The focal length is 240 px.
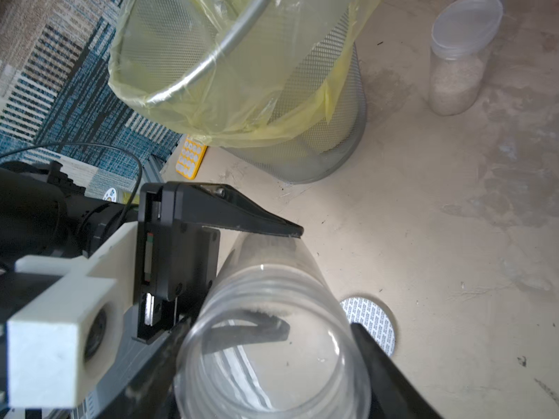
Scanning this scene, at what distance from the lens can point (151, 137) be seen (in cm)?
68.3

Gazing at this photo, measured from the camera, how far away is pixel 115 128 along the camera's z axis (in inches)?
24.18

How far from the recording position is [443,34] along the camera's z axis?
25.0cm

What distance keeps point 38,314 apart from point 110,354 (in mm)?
31

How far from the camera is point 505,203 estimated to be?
289mm

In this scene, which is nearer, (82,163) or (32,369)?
(32,369)

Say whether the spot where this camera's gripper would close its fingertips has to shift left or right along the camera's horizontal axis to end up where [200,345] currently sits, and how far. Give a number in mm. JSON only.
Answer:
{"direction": "left", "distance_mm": 23}

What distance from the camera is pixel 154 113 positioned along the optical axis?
20.1 cm

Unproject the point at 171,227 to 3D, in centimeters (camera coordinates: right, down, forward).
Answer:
(-6.7, 1.0, 14.2)

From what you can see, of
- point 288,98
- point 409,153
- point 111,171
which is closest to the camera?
point 288,98

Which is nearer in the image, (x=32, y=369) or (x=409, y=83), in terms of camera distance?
(x=32, y=369)

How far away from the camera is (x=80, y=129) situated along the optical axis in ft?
1.865

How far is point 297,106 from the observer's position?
230 mm

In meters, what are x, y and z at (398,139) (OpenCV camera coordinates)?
(0.179, -0.099, 0.364)

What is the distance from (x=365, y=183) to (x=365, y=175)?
0.012m

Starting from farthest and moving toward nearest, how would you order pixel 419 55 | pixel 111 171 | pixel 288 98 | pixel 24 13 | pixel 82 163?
pixel 111 171
pixel 82 163
pixel 24 13
pixel 419 55
pixel 288 98

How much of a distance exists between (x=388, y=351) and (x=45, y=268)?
35.2cm

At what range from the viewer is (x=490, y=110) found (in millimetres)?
316

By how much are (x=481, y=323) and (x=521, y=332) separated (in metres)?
0.031

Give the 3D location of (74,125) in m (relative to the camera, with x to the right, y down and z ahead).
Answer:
(-0.505, -0.194, 0.555)

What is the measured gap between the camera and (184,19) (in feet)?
1.031

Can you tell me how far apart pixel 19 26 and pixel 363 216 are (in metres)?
0.696

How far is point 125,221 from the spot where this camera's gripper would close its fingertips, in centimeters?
13.7

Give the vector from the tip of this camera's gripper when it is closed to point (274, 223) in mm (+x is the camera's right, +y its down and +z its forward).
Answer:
(1, -42, 56)

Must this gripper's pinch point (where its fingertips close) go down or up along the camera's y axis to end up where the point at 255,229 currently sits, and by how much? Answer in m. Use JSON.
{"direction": "up", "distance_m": 0.038}

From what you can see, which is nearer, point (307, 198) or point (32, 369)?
point (32, 369)

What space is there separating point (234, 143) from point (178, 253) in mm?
135
